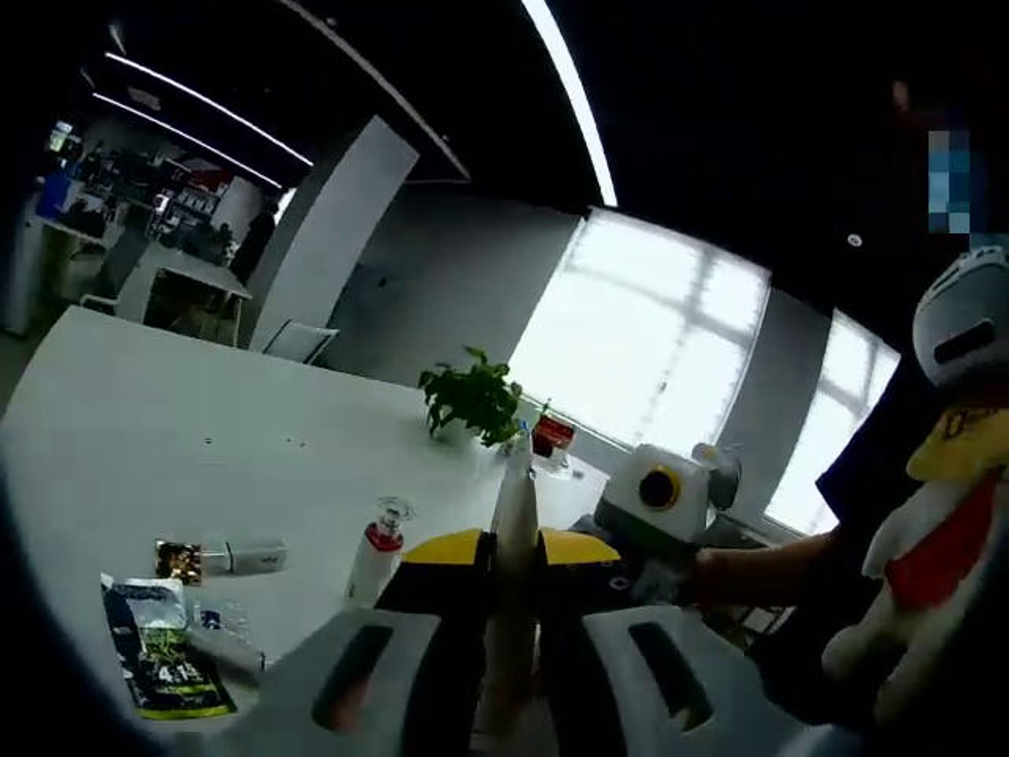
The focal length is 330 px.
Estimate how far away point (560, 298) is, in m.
2.792
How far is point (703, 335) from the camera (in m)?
2.293
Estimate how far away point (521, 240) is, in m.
2.985
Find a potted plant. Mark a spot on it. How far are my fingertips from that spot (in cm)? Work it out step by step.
Where the fingertips would meet: at (505, 505), depth ≈ 12.4 cm
Potted plant: at (475, 401), depth ≈ 109.7 cm
Forward = object depth - fingertip depth = 109.7 - 12.4 = 97.3 cm
Right of the fingertips ≈ -11.8 cm
Down from the fingertips ≈ 2.9 cm
Distance = √(forward² + right² + down²) = √(97.3² + (-11.8)² + 2.9²) = 98.1 cm
